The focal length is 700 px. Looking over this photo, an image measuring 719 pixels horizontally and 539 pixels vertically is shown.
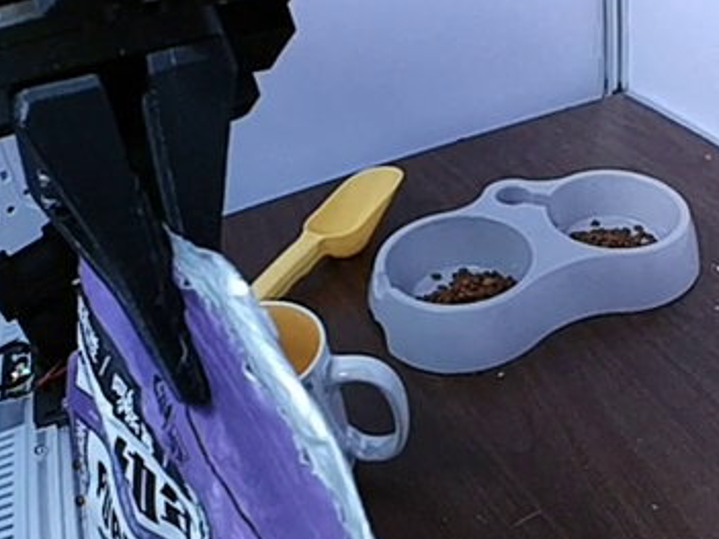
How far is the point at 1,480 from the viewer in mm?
495

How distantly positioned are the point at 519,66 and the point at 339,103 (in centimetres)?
25.6

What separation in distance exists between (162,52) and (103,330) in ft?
0.289

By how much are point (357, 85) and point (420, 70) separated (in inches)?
3.31

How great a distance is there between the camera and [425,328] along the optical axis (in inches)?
20.66

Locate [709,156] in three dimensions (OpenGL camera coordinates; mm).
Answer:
(408, 131, -733)

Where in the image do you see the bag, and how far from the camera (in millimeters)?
(240, 480), 145 millimeters

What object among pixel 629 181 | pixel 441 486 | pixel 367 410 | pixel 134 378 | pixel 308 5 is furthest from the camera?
pixel 308 5

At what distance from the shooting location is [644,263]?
534 mm

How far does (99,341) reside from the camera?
0.643ft

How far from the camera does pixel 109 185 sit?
13.8 cm

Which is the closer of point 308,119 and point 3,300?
point 3,300

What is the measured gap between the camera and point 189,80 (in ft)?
0.464

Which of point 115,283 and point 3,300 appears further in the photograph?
point 3,300

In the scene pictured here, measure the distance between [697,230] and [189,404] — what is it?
601mm

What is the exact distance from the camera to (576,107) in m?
0.875

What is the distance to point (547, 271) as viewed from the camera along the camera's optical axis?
52.9cm

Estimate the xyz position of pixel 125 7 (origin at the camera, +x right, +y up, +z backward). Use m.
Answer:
(-0.050, 0.056, -0.136)
